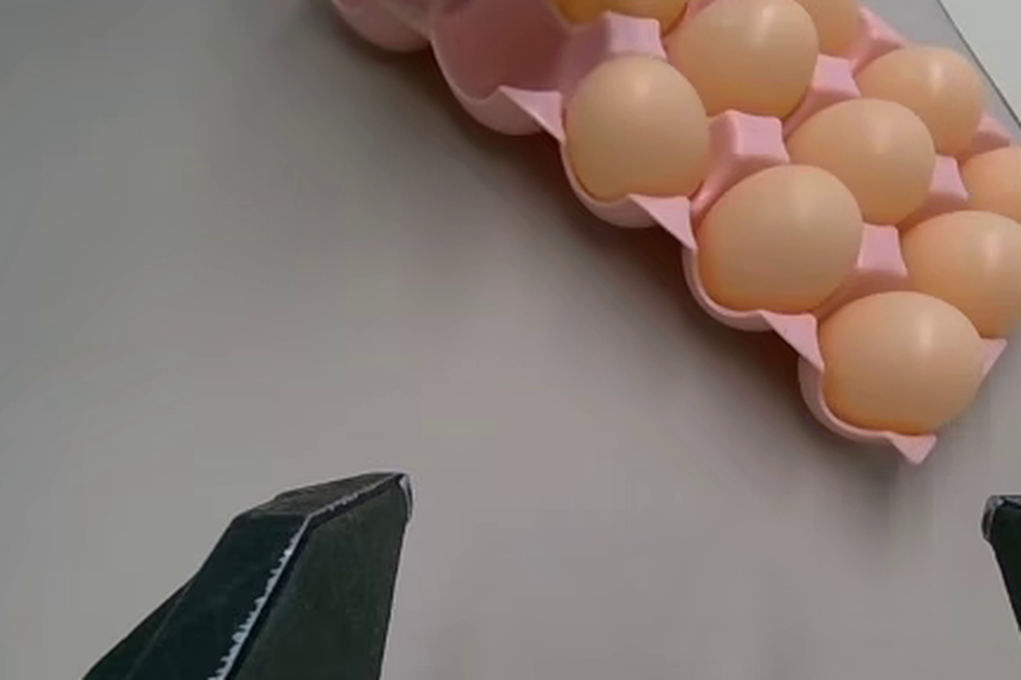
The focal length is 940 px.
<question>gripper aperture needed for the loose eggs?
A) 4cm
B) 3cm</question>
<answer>A</answer>
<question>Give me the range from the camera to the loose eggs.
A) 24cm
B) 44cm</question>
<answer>A</answer>
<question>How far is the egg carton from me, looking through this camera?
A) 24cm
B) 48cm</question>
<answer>A</answer>
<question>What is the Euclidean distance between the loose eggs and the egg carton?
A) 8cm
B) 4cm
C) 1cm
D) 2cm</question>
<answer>A</answer>
